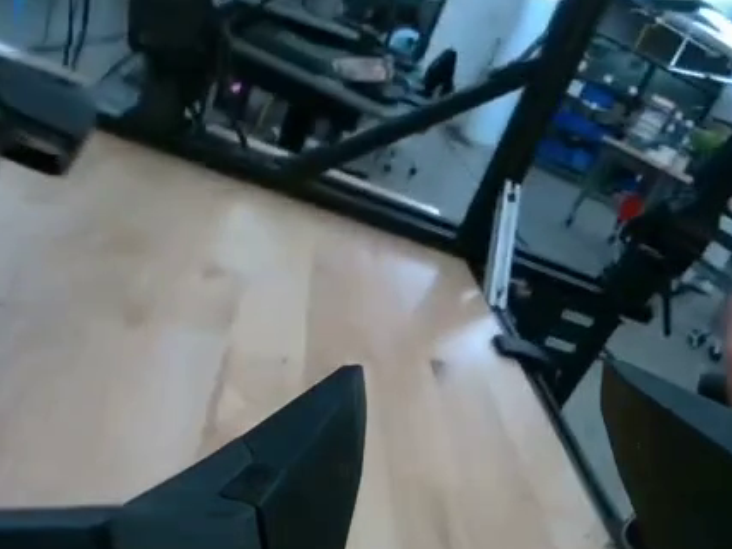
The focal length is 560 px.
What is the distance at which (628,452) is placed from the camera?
0.087 m

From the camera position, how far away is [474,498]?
0.290m

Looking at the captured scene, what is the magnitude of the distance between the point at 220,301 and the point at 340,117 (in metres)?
0.699

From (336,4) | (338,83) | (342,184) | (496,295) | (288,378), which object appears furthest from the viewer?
(336,4)

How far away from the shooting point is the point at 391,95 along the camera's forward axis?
1.036 metres

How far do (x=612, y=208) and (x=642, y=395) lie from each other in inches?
177.35

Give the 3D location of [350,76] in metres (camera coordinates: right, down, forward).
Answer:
(-0.026, -0.362, 1.031)

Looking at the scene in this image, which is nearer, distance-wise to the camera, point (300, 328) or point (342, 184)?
point (300, 328)

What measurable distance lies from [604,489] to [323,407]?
0.315m

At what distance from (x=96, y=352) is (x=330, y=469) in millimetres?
247

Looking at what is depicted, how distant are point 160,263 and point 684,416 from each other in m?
0.366

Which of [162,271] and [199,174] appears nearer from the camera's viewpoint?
[162,271]

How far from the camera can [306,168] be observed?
0.601 meters

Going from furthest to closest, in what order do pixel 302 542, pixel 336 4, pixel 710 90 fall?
pixel 710 90 > pixel 336 4 > pixel 302 542

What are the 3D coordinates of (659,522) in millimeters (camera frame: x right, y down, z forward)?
(44, 38, 79)

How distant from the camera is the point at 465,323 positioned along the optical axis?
48.5cm

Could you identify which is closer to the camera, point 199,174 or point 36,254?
point 36,254

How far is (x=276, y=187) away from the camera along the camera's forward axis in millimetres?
598

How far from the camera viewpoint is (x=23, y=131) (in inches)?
9.00

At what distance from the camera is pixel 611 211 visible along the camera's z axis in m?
4.144

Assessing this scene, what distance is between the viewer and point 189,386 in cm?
29.3

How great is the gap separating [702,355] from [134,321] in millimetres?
3565

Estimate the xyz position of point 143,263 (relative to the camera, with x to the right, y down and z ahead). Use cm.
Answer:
(-14.4, -0.7, 38.1)
